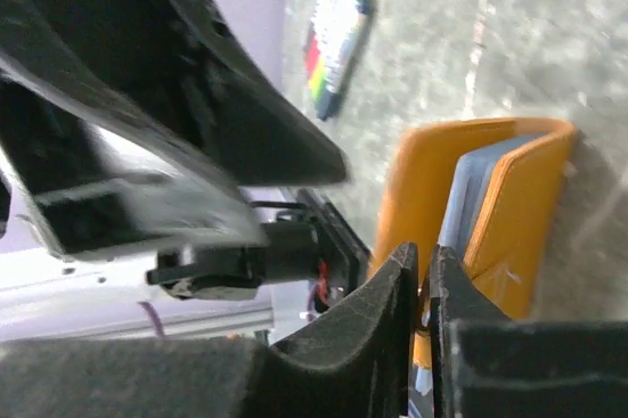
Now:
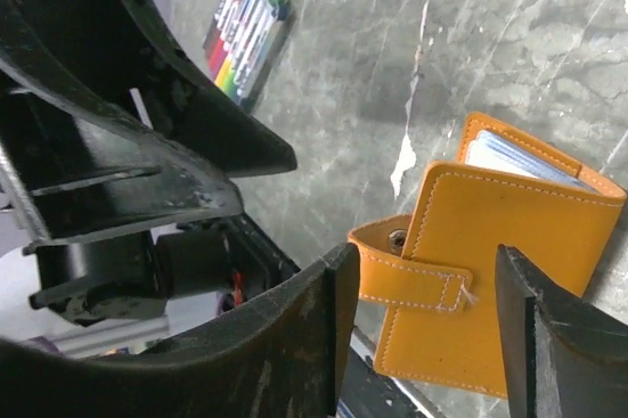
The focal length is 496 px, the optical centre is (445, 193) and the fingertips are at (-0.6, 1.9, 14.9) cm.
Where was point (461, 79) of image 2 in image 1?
[518, 42]
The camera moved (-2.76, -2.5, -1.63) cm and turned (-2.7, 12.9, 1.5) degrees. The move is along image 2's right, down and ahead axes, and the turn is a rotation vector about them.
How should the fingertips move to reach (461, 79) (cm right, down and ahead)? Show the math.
In image 1: (518, 42)
Lens distortion: small
With the camera's turn undone = (518, 42) rotated by (2.7, -12.9, -1.5) degrees = (402, 17)
Parallax in y = 17 - 79 = -62 px
Pixels from centre = 17 - 193 = -176 px
Depth = (focal length * move down - pixels from centre * move ahead) / parallax = (496 * (-2.5) - (-176) * (-1.63)) / (-62) = (-1240 - 286.88) / (-62) = -1526.88 / (-62) = 24.6 cm
Right of the camera = (x - centre x) * depth / focal length = (461 - 445) * 24.6 / 496 = 0.8 cm
Down from the camera = (y - centre y) * depth / focal length = (79 - 193) * 24.6 / 496 = -5.7 cm
From the fingertips = (right, down, depth) - fingertips = (0.8, -5.7, 24.6) - (-0.6, 1.9, 14.9) = (1.4, -7.6, 9.7) cm
Between the fingers? no
